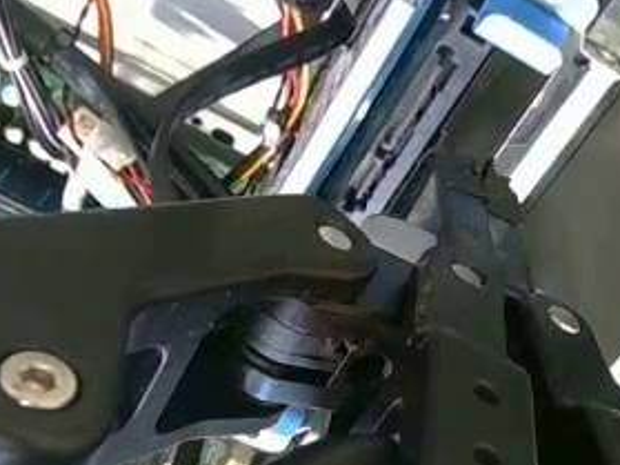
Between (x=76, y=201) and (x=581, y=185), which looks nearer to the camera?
(x=76, y=201)

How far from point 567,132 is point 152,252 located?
106 mm

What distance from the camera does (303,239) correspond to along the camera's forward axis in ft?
0.365

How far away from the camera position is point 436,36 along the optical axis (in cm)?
17.1

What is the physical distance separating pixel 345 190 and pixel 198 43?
167 mm

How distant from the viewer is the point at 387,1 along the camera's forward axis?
0.177m

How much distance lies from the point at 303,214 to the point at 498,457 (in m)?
0.045

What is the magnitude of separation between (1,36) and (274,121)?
80 mm

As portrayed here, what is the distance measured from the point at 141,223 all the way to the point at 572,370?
2.27 inches

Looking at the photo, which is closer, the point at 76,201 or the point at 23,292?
the point at 23,292

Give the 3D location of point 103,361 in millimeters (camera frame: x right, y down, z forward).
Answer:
(-18, 11, 78)

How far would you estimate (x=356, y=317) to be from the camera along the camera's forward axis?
0.110 metres

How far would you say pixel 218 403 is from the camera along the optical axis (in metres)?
0.107

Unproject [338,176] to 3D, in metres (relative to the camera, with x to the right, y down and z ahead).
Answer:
(0.007, -0.012, 0.191)

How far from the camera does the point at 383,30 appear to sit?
175 mm

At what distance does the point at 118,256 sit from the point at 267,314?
0.023 meters

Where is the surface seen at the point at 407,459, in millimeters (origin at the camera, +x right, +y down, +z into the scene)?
(9, 21, 80)

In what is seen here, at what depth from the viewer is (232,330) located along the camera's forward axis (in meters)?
0.109

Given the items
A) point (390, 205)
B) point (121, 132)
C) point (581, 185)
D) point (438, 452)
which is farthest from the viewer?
point (581, 185)

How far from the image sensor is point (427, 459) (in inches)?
3.02

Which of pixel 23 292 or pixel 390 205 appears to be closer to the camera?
pixel 23 292

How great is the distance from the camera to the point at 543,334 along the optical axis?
0.389 feet

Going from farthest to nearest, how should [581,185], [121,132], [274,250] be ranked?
[581,185] > [121,132] > [274,250]
